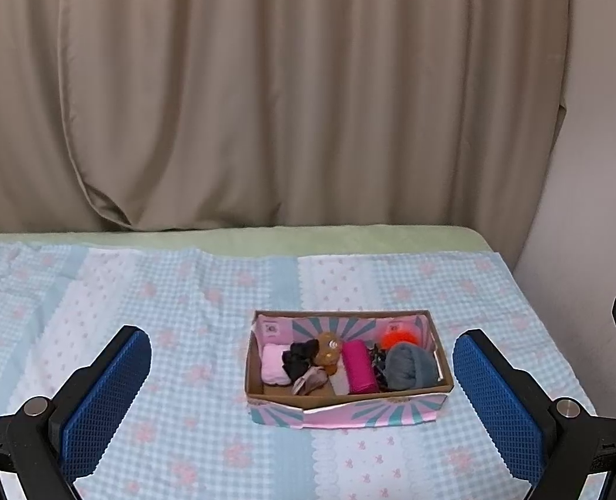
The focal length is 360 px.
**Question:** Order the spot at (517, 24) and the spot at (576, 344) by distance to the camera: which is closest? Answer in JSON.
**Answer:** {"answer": "spot at (517, 24)"}

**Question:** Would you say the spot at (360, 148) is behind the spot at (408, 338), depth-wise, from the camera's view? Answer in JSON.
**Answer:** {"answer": true}

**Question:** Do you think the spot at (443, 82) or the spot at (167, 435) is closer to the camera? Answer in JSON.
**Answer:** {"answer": "spot at (167, 435)"}

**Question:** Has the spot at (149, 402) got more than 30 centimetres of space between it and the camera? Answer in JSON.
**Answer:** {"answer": true}

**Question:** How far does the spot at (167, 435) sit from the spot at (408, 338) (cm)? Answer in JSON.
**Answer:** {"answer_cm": 43.0}

